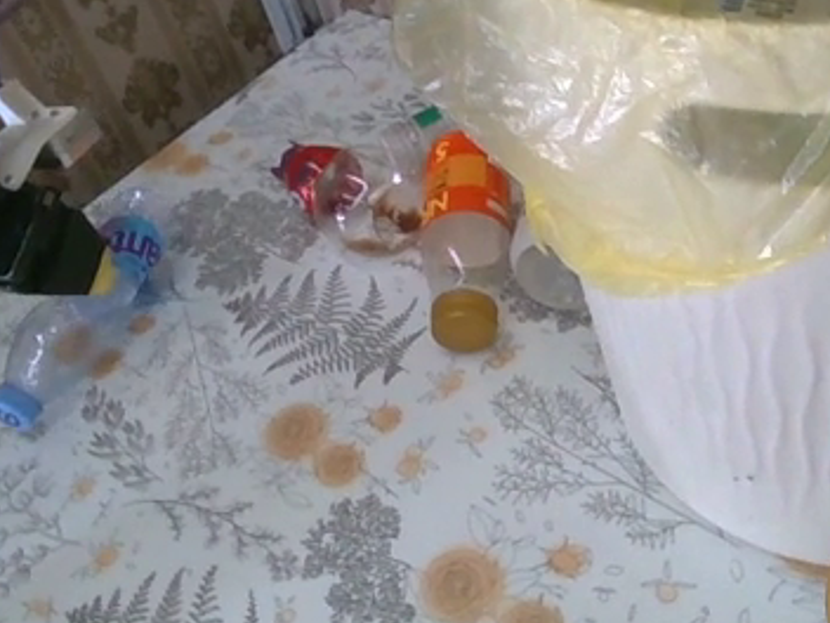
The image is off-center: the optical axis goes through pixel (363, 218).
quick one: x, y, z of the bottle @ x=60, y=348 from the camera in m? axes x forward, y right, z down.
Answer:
(0.668, -0.220, 0.094)
